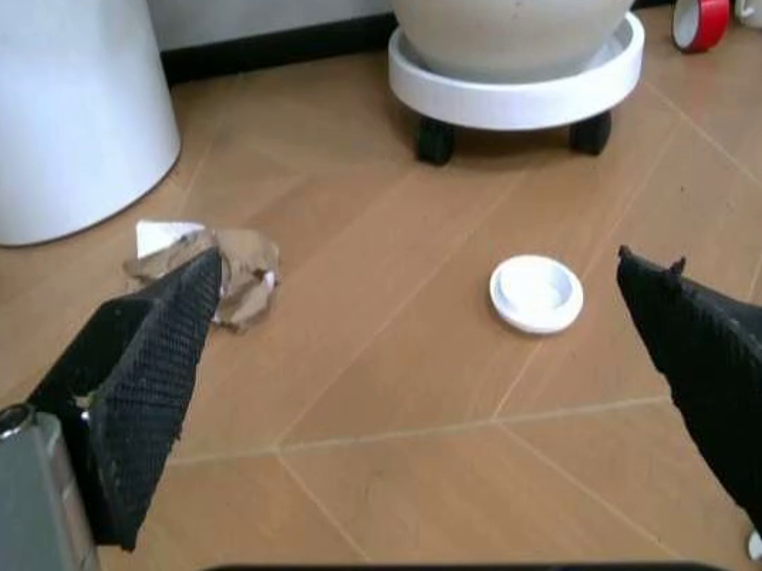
Measured across, the disc comes to 9.6 centimeters.
The distance from the camera to the disc is 49.0 centimeters.
